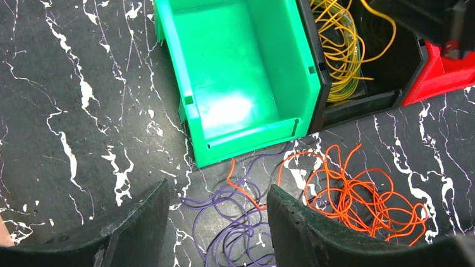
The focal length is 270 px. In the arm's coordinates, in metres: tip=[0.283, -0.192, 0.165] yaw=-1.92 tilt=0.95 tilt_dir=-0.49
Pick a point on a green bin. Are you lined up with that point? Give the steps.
Green bin: at (235, 70)
Where the gripper would land if it went straight down: (191, 179)
Error right in the image ≈ 0.047 m
Error up in the image ≈ 0.122 m
Image right, in the arm's axes = (cos(yaw), sin(yaw)) = (cos(-1.92), sin(-1.92)) = (-0.342, -0.940)
Image up, in the arm's axes = (-sin(yaw), cos(yaw)) = (0.940, -0.342)
Move = error right · image right + error up · image up = 0.047 · (-0.342, -0.940) + 0.122 · (0.940, -0.342) = (0.099, -0.086) m
New position = tip + move = (0.283, -0.192) + (0.099, -0.086) = (0.382, -0.278) m
Length of the move = √(0.099² + (-0.086)²) = 0.131 m
Lined up (within 0.02 m)? 0.131 ≥ 0.02, so no
